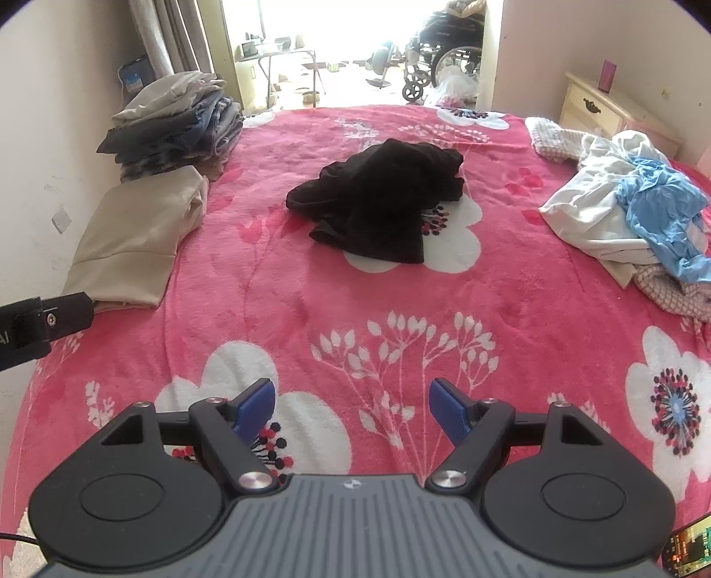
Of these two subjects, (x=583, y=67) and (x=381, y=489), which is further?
(x=583, y=67)

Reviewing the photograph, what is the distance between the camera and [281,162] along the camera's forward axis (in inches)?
23.51

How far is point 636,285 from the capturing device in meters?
0.39

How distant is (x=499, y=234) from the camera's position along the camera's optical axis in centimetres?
45.5

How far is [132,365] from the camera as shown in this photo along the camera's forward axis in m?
0.35

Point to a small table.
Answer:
(266, 57)

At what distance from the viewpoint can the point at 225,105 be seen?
1.916ft

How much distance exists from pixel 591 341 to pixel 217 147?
699mm

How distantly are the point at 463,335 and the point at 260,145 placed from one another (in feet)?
1.88

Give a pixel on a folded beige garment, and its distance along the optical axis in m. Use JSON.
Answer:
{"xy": [138, 240], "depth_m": 0.418}

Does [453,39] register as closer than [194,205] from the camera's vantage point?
No

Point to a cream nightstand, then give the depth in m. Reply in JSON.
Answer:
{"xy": [600, 111], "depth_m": 0.896}

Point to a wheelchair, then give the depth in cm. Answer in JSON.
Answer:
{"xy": [440, 58], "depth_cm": 145.4}

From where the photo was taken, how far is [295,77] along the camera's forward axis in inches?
80.56

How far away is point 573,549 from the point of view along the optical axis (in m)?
0.03

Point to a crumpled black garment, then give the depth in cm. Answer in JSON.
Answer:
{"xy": [382, 200], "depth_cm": 44.7}

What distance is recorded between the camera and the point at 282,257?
44.1 cm

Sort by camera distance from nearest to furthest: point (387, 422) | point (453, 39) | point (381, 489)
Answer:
1. point (381, 489)
2. point (387, 422)
3. point (453, 39)

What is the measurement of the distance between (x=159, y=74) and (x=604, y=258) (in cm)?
162.1

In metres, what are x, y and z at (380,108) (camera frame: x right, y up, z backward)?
(0.065, 0.487, -0.728)

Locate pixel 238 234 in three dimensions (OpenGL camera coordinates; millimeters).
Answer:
(-175, 107, -479)

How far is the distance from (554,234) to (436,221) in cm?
20.1

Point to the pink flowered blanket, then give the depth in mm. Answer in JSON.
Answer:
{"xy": [311, 303], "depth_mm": 394}
